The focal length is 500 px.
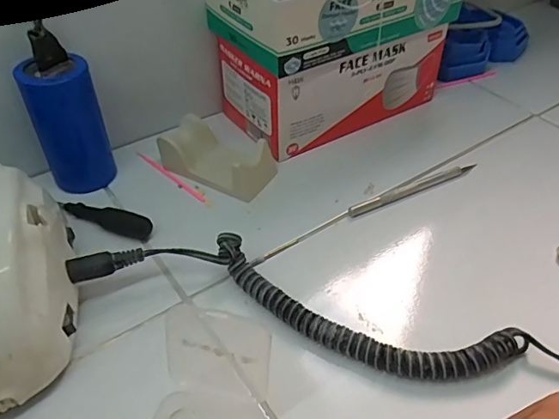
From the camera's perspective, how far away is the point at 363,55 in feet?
1.396

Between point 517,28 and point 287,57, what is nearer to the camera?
point 287,57

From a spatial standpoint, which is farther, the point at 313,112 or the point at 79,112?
the point at 313,112

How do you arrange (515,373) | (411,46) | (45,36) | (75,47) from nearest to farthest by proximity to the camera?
(515,373) < (45,36) < (411,46) < (75,47)

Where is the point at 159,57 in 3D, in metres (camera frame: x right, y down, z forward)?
(-0.132, -0.168, 0.561)

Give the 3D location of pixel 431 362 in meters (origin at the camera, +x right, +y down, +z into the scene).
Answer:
(0.089, 0.090, 0.288)

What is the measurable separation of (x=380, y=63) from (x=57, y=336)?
1.086 feet

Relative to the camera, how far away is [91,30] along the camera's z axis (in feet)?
1.749

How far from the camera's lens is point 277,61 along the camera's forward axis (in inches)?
14.86

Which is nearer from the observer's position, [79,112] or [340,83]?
[79,112]

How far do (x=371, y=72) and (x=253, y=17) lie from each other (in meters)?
0.122

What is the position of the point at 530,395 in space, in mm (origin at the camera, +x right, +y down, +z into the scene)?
(151, 112, 293)

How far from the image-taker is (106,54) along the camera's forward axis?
1.791ft

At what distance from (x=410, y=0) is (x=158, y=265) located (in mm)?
295

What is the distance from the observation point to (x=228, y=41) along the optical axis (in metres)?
0.424

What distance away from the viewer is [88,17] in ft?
1.728

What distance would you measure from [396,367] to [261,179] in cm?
19.0

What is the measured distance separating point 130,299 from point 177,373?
0.087 m

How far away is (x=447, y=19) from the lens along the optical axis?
455 mm

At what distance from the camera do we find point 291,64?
0.384 m

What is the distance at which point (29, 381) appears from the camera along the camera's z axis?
279 millimetres

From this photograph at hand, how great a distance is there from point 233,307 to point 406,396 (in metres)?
0.122

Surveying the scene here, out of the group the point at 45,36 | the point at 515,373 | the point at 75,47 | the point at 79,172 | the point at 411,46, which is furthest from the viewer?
the point at 75,47
